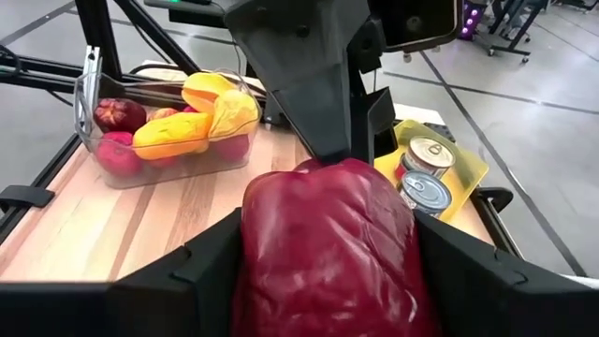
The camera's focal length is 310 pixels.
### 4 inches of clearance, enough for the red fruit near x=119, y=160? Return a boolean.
True

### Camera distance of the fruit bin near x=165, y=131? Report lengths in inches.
17 inches

